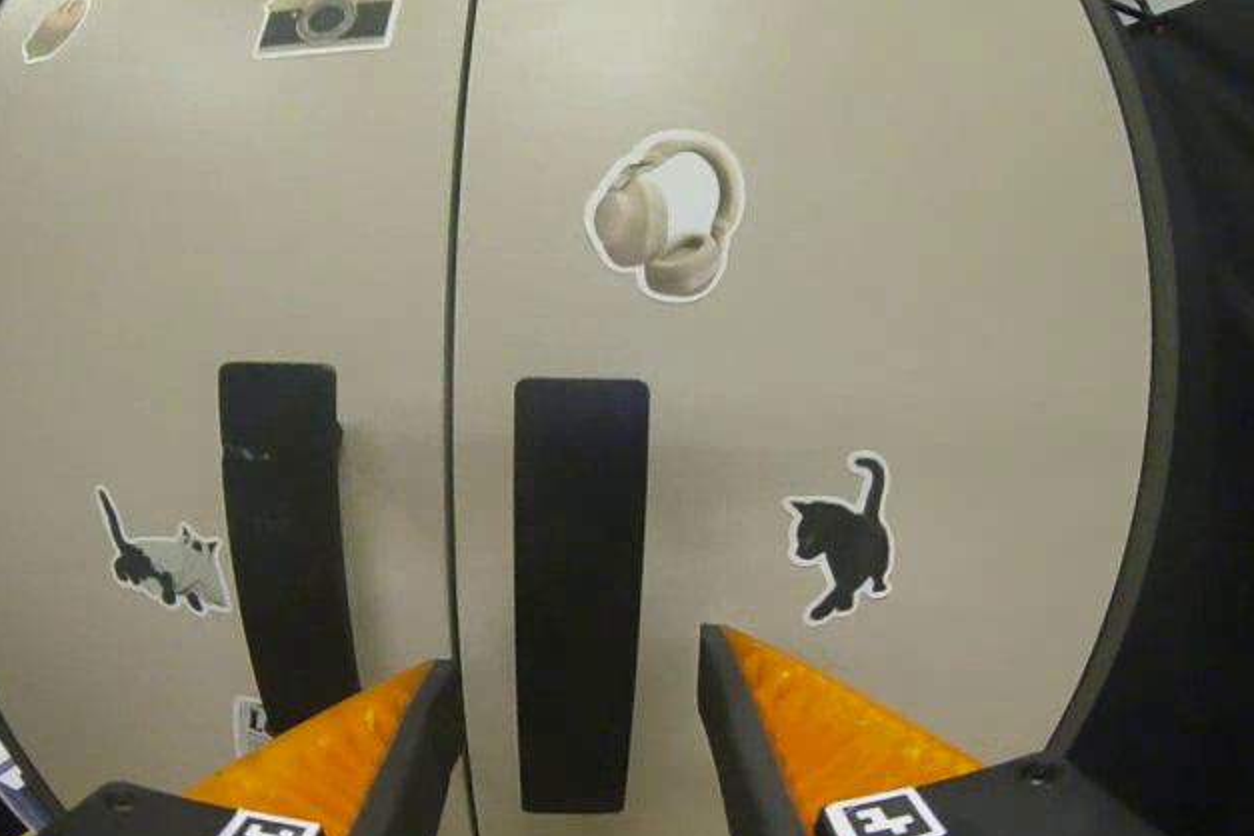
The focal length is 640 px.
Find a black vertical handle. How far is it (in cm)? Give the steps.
Position in the image: (579, 419)
Opposite edges: (515, 594), (639, 598)
Size in the image = √((639 − 515)² + (598 − 594)²) = 124 px
Physical size ≈ 3.1 cm
Distance from the camera = focal length × physical size ÷ size in the image = 640 × 3.1 ÷ 124 = 16.0 cm
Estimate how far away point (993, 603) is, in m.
0.18
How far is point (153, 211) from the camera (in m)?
0.19
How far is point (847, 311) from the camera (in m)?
0.18
